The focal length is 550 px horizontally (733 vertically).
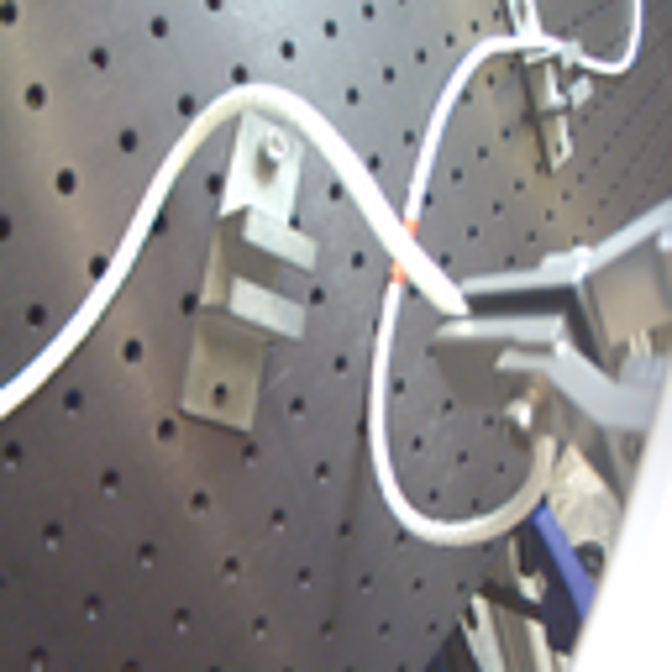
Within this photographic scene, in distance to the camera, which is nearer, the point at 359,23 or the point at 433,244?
the point at 359,23

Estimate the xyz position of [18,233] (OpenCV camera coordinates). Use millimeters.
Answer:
(-102, -25, 153)

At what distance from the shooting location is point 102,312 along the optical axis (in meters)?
0.168

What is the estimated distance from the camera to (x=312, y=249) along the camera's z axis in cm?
18.7

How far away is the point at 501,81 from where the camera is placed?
0.958 ft

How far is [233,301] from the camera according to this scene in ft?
0.556

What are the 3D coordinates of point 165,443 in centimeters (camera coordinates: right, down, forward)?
(-6.1, 2.7, 18.5)

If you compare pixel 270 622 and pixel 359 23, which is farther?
pixel 359 23

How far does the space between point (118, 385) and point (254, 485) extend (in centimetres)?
6.0

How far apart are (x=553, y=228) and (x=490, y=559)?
156mm

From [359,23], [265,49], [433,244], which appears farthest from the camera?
[433,244]

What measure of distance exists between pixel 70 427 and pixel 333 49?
0.505 ft

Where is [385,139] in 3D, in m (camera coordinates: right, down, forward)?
(0.020, -0.068, 0.241)

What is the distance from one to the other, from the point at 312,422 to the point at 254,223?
74mm

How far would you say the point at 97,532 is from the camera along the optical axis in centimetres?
17.0

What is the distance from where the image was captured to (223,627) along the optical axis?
19.8 cm

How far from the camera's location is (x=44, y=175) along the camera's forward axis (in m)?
0.157

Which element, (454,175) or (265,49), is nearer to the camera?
(265,49)

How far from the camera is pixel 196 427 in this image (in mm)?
192

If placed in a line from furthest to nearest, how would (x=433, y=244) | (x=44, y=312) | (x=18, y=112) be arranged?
(x=433, y=244) > (x=44, y=312) > (x=18, y=112)

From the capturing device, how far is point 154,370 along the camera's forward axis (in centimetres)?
18.2

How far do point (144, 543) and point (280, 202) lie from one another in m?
0.107

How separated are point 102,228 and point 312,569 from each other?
131 millimetres
